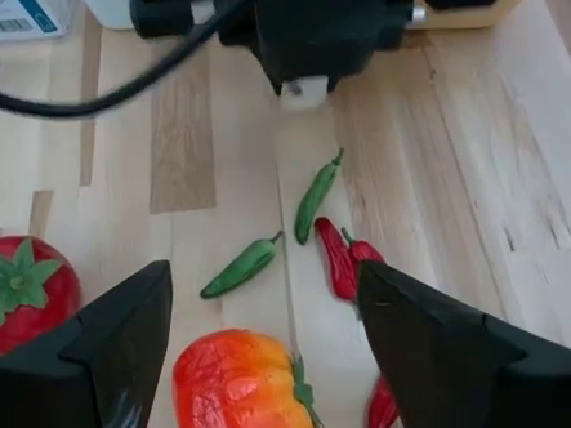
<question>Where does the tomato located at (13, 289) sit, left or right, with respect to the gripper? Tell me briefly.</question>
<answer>Hmm, left.</answer>
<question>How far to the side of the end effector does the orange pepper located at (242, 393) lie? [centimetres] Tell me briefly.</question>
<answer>Around 0.5 centimeters to the left.</answer>
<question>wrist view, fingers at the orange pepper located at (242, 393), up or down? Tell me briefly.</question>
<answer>Direction: down.</answer>
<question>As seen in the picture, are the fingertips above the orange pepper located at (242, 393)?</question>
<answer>Yes.</answer>
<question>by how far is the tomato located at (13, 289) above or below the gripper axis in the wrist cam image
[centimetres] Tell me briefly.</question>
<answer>That's 5.8 centimeters down, gripper frame.</answer>
